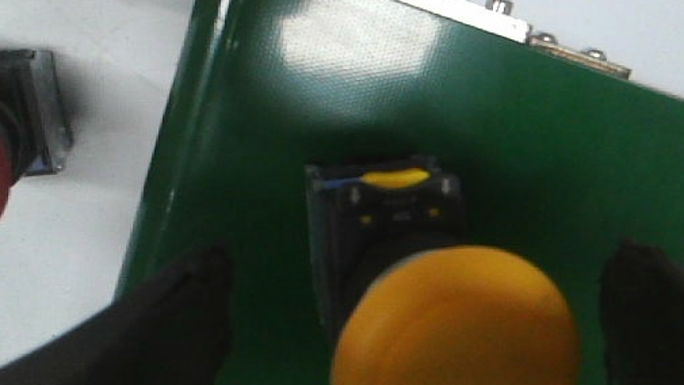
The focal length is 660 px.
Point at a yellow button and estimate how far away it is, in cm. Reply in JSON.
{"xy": [457, 357], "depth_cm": 10.8}
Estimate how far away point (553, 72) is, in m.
0.174
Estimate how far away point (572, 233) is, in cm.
18.5
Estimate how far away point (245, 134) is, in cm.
15.7
